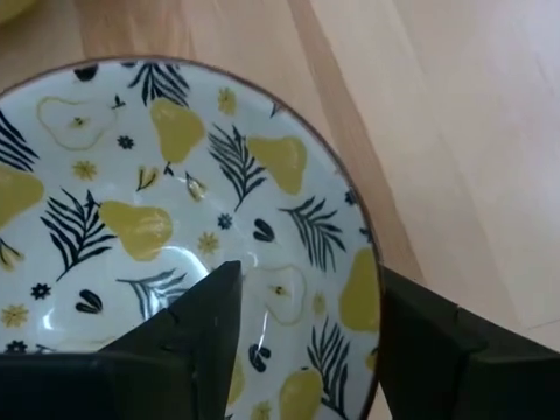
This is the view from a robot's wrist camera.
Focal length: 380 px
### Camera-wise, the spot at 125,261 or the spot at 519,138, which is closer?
The spot at 125,261

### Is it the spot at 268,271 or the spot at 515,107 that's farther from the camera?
The spot at 515,107

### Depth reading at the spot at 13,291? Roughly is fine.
11cm

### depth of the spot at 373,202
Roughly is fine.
15cm

